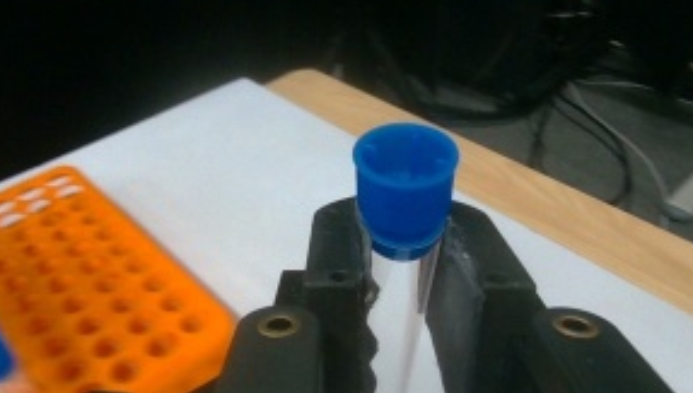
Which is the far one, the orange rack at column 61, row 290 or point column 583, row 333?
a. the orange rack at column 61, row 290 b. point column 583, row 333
a
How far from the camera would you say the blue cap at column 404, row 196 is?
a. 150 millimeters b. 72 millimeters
b
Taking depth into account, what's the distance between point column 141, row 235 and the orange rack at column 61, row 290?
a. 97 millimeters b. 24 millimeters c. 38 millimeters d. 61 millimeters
d
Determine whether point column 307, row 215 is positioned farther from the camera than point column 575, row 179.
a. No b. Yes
a
